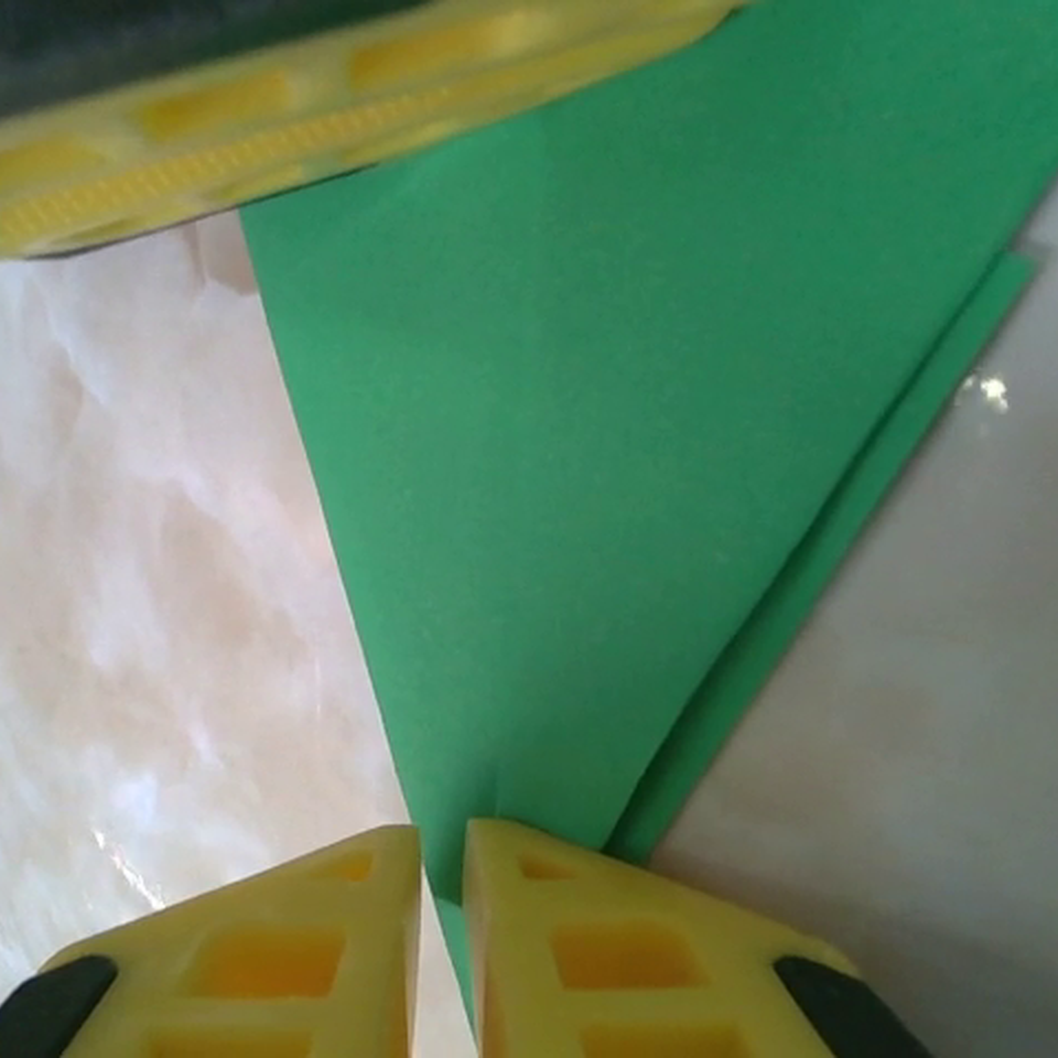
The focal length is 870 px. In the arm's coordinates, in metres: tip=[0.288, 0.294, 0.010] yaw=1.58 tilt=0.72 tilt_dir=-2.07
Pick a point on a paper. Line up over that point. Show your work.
Paper: pixel (620, 419)
Spot straight below the gripper: (457, 861)
Offset right in the image: about 0.019 m
Offset up in the image: about 0.047 m
Image right, in the arm's axes = (cos(yaw), sin(yaw)) = (cos(1.58), sin(1.58)) = (-0.009, 1.000)
Image up, in the arm's axes = (-sin(yaw), cos(yaw)) = (-1.000, -0.009)
Move = offset right * image right + offset up * image up = 0.019 * (-0.009, 1.000) + 0.047 * (-1.000, -0.009) = (-0.047, 0.019) m
Target = tip + move = (0.288, 0.294) + (-0.047, 0.019) = (0.241, 0.313) m
Distance to move = sqrt((-0.047)^2 + 0.019^2) = 0.051 m
Lined up before moving (within 0.02 m)? 0.051 >= 0.02, so no
